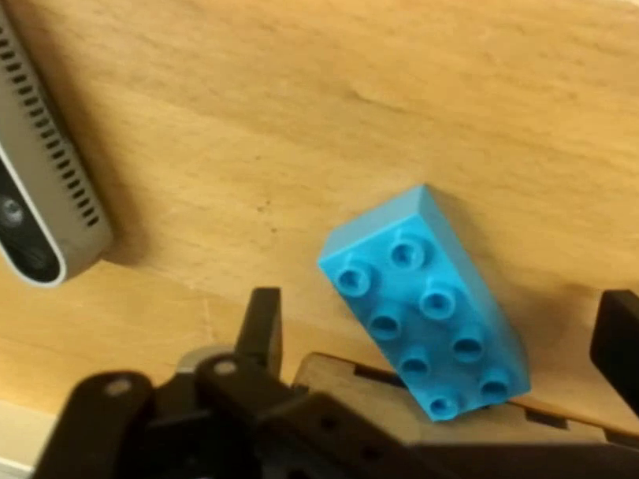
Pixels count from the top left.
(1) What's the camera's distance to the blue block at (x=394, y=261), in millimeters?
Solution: 145 mm.
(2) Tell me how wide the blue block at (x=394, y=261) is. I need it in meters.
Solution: About 0.034 m.
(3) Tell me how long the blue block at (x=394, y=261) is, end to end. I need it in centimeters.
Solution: My estimate is 6.4 cm.
